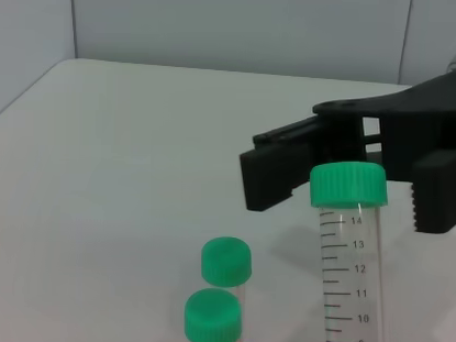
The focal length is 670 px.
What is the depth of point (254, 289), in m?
0.439
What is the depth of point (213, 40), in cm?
80.8
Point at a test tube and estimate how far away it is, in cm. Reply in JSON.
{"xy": [212, 309], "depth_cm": 24.4}
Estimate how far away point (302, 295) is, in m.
0.436
